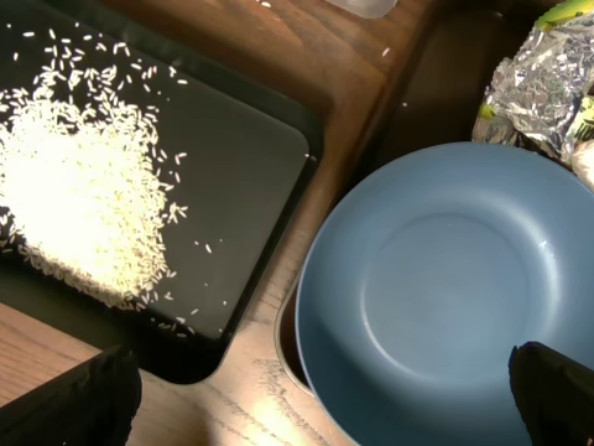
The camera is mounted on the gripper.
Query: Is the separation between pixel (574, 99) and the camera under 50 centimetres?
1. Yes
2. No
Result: 1
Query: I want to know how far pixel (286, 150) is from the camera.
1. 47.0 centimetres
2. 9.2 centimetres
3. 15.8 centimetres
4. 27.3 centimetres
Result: 4
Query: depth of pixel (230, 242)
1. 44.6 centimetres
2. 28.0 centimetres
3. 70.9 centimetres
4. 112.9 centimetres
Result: 2
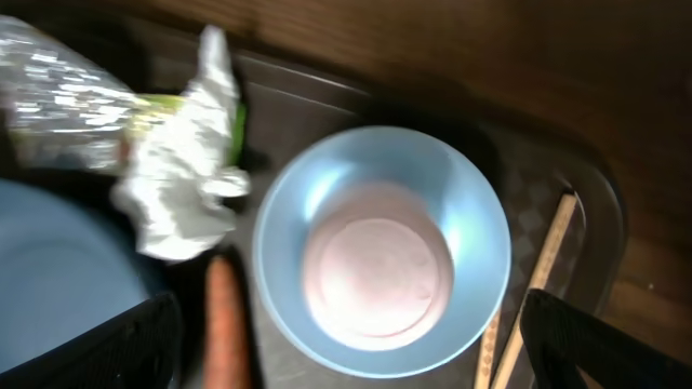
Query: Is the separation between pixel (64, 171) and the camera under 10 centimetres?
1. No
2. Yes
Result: 1
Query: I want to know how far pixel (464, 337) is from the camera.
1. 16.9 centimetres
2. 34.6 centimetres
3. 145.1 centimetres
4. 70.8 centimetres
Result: 1
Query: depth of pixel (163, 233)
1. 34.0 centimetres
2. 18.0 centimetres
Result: 2
